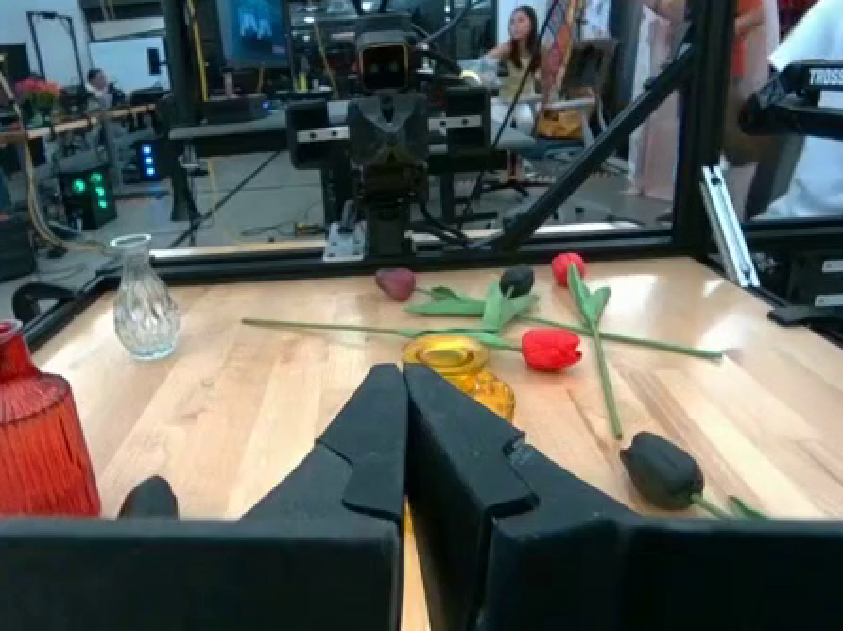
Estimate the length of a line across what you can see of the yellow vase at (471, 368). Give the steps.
Real span ≈ 5.6 cm
Opposite edges: (419, 338), (511, 391)
Apparent span = √((511 − 419)² + (391 − 338)²) = 106 px
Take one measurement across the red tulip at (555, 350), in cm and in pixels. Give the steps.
Real span ≈ 4.2 cm
Opposite edges: (522, 350), (577, 350)
Apparent span = 577 − 522 = 55 px
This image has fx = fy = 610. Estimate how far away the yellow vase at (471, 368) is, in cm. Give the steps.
Distance from the camera = focal length × real span ÷ apparent span = 610 × 5.6 ÷ 106 = 32.2 cm
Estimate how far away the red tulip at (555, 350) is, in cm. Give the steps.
Distance from the camera = focal length × real span ÷ apparent span = 610 × 4.2 ÷ 55 = 46.6 cm
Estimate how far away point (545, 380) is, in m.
0.480
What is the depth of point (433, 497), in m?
0.082
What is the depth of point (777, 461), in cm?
36.6
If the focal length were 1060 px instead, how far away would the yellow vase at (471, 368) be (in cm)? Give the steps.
Distance from the camera = focal length × real span ÷ apparent span = 1060 × 5.6 ÷ 106 = 56.0 cm
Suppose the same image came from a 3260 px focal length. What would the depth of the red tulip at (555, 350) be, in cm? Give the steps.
Distance from the camera = focal length × real span ÷ apparent span = 3260 × 4.2 ÷ 55 = 248.9 cm
